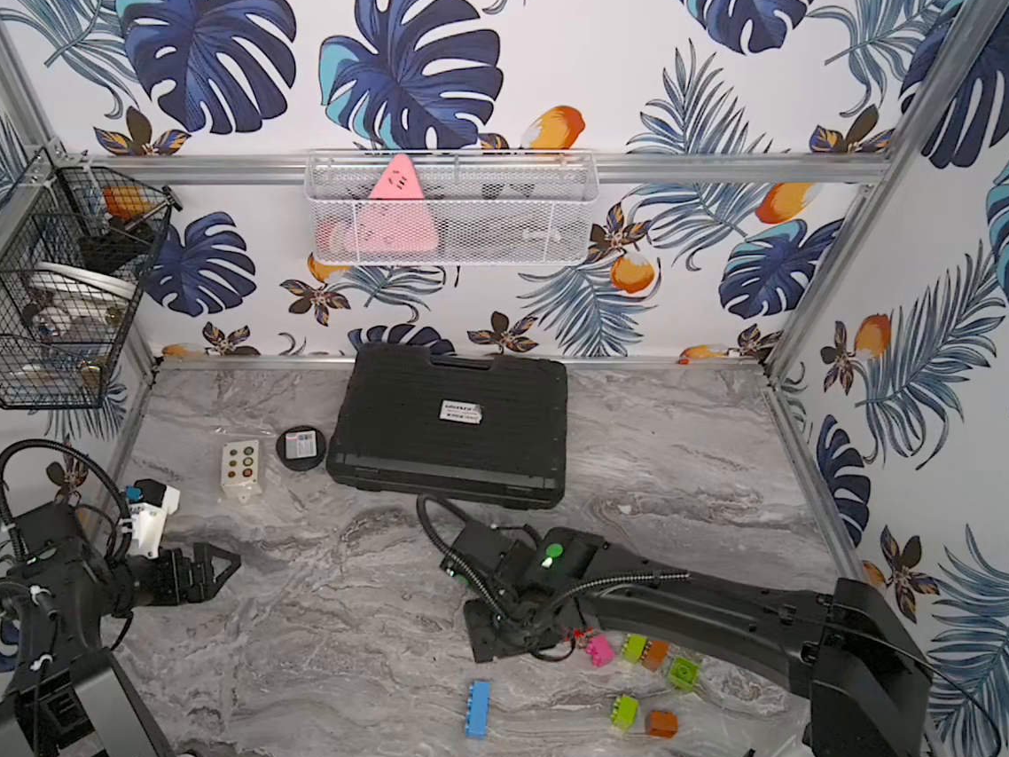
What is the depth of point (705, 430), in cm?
115.0
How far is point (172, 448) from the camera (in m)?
1.128
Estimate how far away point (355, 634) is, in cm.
91.7
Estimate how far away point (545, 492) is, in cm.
99.5
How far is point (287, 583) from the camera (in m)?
0.961
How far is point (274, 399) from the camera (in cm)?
118.8
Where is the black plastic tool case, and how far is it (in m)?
(401, 410), 1.069 m
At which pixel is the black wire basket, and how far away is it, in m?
(43, 319), 0.847 m
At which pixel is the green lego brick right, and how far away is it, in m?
(684, 673), 0.865 m
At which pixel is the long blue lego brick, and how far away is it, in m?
(478, 702), 0.828 m
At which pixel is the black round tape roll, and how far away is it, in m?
(301, 449), 1.090 m
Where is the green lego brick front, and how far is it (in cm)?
(624, 712), 82.6 cm
